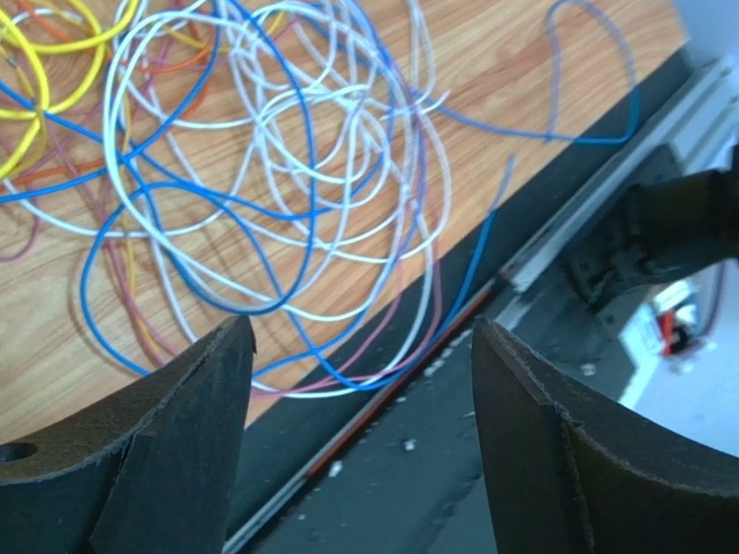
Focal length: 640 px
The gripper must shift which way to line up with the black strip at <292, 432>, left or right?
left

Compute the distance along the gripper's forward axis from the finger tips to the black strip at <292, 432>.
approx. 3.5 cm

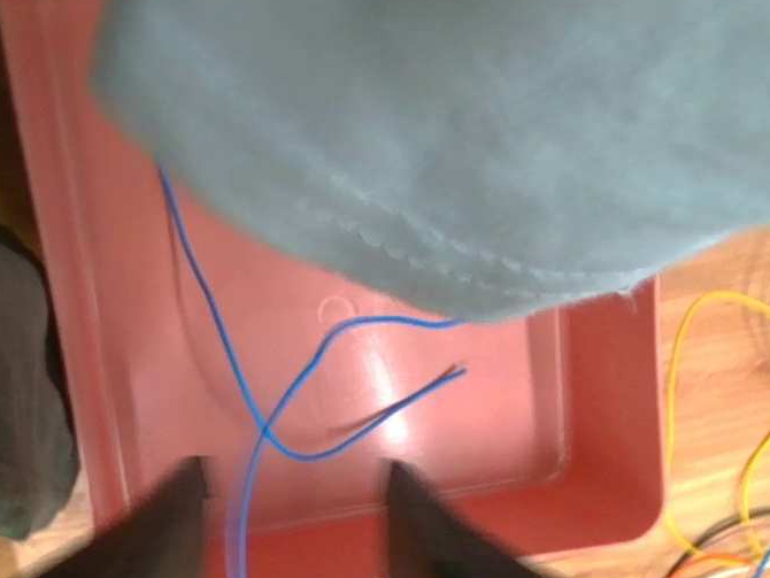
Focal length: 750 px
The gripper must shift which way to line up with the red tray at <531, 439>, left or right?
right

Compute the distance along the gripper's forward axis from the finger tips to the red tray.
approx. 9.3 cm

